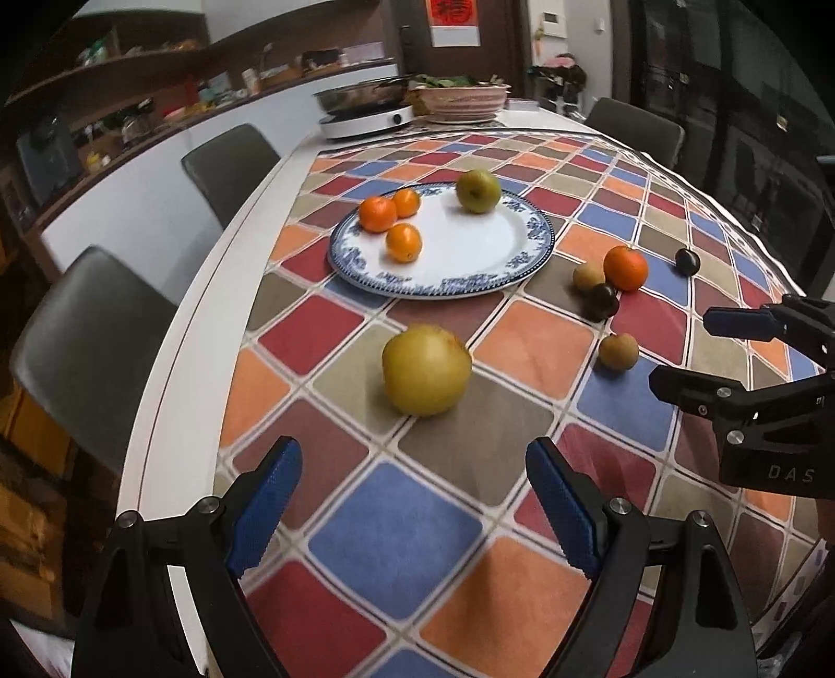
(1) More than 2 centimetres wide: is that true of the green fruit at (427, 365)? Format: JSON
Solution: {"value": true}
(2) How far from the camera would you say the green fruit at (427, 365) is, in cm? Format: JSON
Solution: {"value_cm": 15.5}
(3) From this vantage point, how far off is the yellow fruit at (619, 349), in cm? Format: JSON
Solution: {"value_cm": 16.9}
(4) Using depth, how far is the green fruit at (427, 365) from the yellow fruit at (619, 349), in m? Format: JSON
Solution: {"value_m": 0.121}
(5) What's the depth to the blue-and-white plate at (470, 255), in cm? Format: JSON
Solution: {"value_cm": 27.0}
